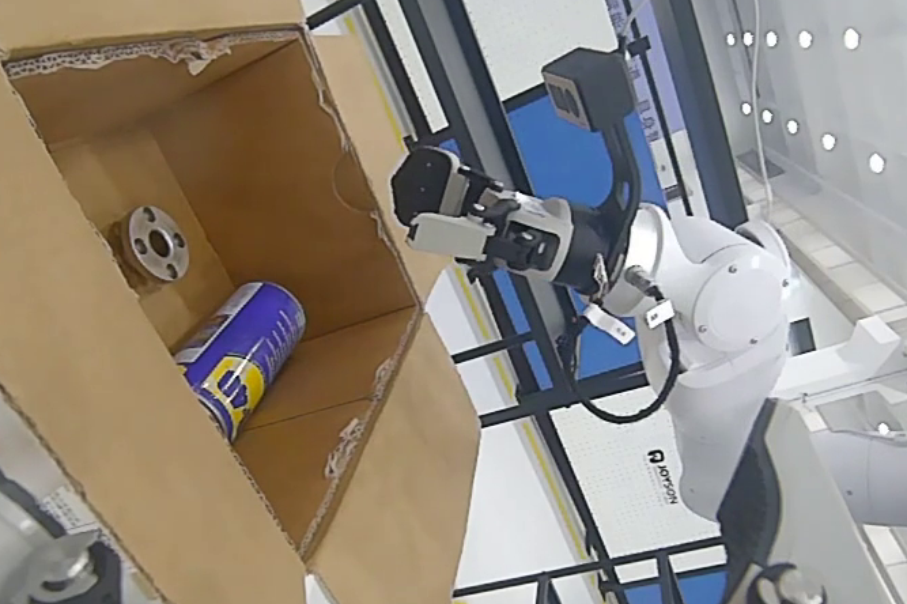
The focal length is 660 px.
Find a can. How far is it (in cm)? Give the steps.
Pixel: (231, 361)
Edge pixels: (201, 327), (274, 376)
Span in the image = sqrt((274 - 201)^2 + (376 - 327)^2) = 88 px
Physical span: about 6.0 cm
Distance from the camera = focal length * physical span / span in the image = 660 * 6.0 / 88 = 45.0 cm
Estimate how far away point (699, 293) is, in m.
0.437
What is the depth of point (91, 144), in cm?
44.4
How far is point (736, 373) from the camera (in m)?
0.474
